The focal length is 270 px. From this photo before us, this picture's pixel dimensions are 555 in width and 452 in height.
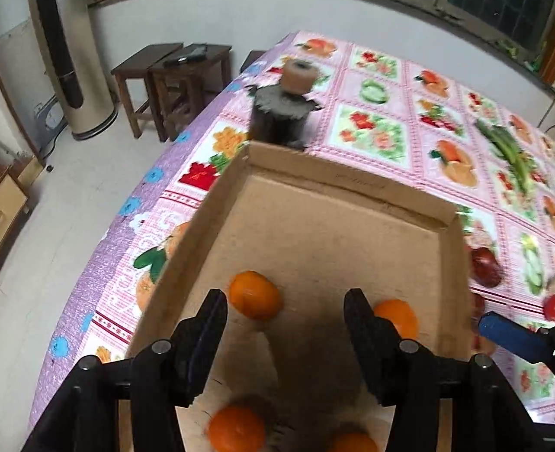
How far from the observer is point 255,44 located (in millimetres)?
1127

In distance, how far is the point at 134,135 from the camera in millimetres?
1372

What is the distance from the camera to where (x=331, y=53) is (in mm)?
440

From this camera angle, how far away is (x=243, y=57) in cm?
119.8

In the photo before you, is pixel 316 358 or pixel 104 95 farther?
pixel 104 95

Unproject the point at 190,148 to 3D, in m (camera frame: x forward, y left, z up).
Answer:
(0.258, 0.090, 0.080)

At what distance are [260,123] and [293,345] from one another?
0.192m

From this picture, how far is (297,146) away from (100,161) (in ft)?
4.920

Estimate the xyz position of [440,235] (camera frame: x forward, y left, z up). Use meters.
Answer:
(0.221, -0.156, -0.009)

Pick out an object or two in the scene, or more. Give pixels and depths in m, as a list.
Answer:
- open cardboard box [341,178]: 0.221 m

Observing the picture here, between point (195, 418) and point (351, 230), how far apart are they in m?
0.187

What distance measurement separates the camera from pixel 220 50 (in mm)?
1101

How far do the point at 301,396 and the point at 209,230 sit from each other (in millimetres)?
134

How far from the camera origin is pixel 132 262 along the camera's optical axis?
0.614 feet

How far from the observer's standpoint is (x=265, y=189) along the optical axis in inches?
9.36

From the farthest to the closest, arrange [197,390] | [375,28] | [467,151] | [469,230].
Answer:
[375,28] > [467,151] > [469,230] > [197,390]

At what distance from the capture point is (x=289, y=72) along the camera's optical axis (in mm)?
206

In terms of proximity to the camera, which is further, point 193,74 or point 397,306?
point 193,74
